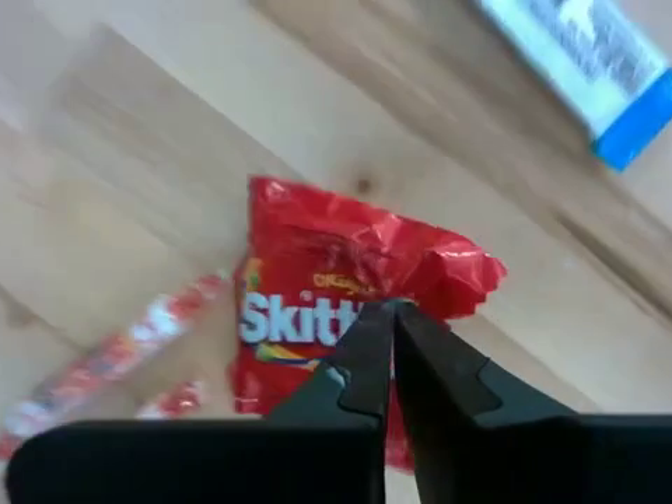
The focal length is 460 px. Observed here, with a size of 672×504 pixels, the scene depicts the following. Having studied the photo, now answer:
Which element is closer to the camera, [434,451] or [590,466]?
[590,466]

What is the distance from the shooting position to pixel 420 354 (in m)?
0.078

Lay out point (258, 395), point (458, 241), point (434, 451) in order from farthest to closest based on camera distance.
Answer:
point (258, 395)
point (458, 241)
point (434, 451)

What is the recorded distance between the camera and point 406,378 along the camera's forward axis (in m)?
0.088

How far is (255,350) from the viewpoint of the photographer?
5.14 inches

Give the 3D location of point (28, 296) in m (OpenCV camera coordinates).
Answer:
(-0.100, 0.014, 0.152)

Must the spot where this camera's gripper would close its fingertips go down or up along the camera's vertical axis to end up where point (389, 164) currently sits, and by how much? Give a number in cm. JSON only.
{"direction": "up", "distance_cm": 4.5}

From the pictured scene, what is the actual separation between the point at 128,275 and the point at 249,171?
0.171 feet

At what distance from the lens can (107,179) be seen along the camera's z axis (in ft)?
0.482

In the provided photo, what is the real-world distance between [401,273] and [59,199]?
112mm

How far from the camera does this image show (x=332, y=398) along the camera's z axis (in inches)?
2.47

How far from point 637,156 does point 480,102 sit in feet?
0.173

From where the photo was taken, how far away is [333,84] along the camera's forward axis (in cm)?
14.1

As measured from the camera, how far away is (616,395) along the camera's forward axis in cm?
14.9

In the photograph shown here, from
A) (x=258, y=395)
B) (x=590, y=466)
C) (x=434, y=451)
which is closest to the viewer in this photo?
(x=590, y=466)

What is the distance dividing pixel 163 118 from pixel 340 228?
0.070 metres

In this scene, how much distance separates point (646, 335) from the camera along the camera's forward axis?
146 mm

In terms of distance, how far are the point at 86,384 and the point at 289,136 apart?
10.3 centimetres

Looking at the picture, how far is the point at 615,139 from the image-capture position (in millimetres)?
130

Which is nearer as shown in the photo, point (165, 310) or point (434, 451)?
point (434, 451)

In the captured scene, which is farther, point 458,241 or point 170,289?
point 170,289

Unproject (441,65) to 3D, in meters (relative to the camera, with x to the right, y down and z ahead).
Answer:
(0.033, -0.058, 0.139)

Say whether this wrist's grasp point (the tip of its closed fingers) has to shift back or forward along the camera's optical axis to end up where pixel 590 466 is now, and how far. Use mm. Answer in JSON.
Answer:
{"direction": "back", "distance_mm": 73}

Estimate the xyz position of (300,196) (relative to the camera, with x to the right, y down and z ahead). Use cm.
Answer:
(-1.0, -1.5, 12.8)

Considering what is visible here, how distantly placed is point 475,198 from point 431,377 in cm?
8.5

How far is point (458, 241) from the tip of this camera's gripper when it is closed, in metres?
0.026

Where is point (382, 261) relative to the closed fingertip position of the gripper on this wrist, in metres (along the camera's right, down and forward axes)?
(-0.003, -0.015, 0.008)
